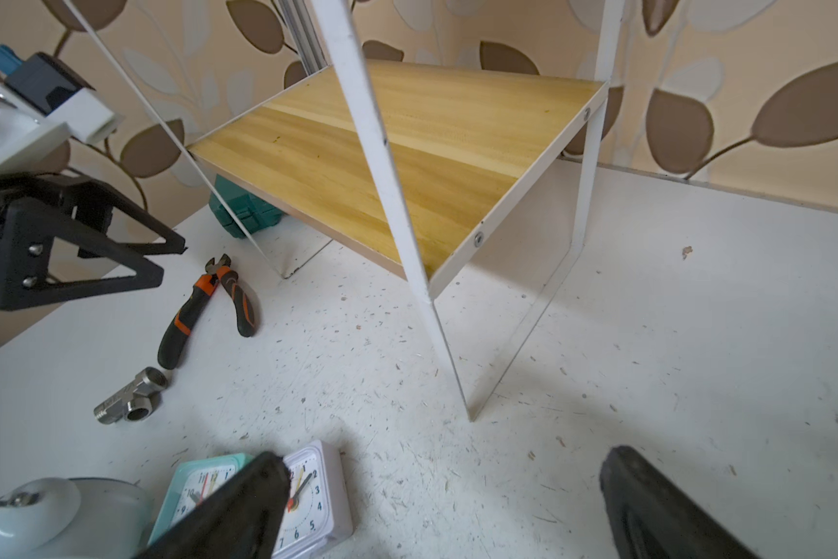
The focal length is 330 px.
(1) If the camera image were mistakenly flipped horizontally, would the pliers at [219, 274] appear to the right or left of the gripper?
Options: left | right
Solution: right
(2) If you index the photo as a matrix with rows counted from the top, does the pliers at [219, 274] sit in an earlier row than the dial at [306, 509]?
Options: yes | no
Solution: yes
